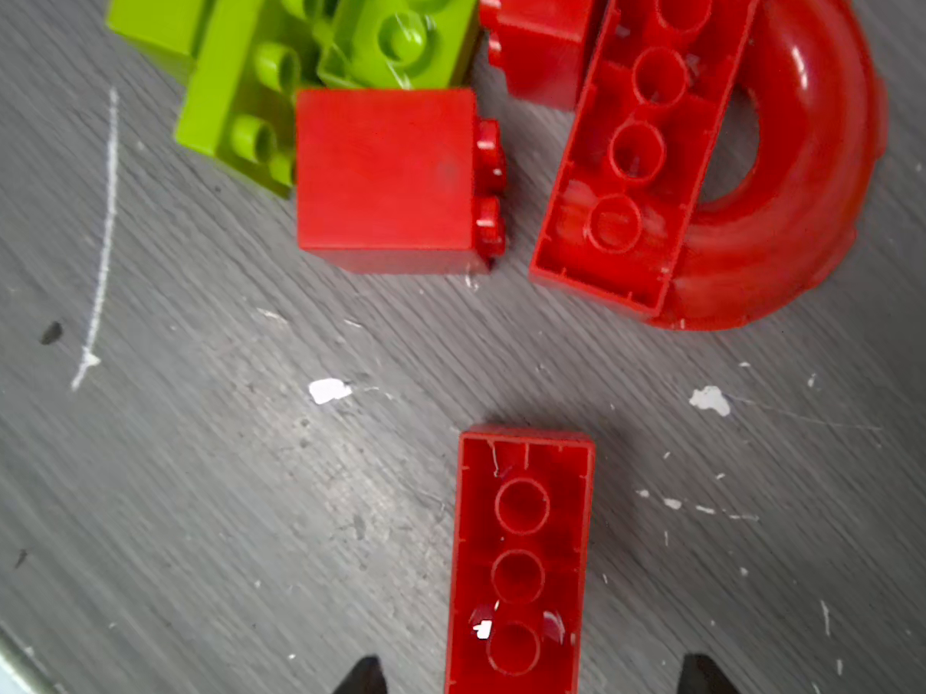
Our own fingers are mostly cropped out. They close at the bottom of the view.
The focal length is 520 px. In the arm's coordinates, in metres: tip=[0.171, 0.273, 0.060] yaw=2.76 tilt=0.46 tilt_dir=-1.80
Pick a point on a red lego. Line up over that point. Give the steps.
Red lego: pixel (525, 473)
Spot straight below the gripper: (542, 608)
Error right in the image ≈ -0.005 m
Error up in the image ≈ 0.030 m
Image right, in the arm's axes = (cos(yaw), sin(yaw)) = (cos(2.76), sin(2.76)) = (-0.928, 0.372)
Image up, in the arm's axes = (-sin(yaw), cos(yaw)) = (-0.372, -0.928)
Move = error right × image right + error up × image up = -0.005 × (-0.928, 0.372) + 0.030 × (-0.372, -0.928) = (-0.007, -0.030) m
New position = tip + move = (0.171, 0.273) + (-0.007, -0.030) = (0.164, 0.243) m
Length of the move = √((-0.007)² + (-0.030)²) = 0.031 m
Lined up already (within 0.02 m)? 0.031 ≥ 0.02, so no
